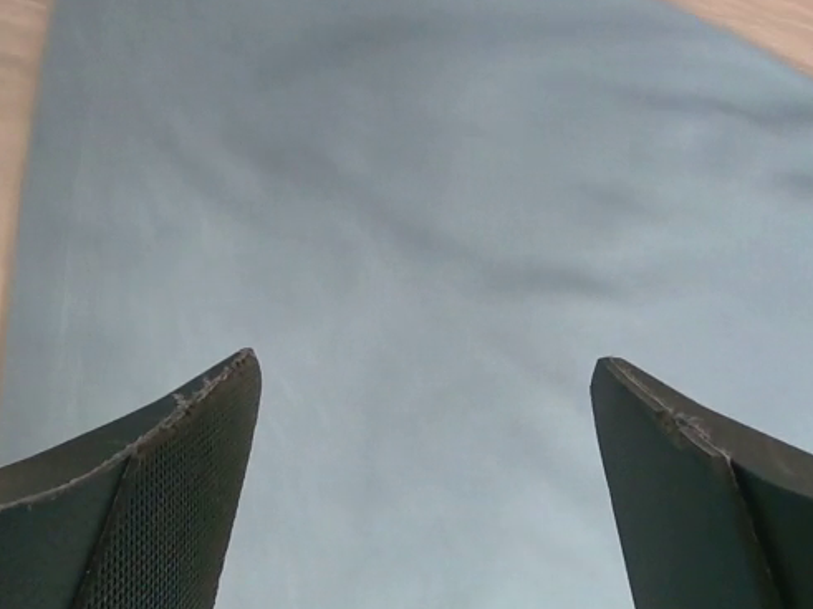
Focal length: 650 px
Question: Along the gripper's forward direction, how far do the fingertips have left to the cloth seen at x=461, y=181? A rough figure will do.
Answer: ~99 millimetres

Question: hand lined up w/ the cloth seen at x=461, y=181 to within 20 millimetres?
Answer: nope

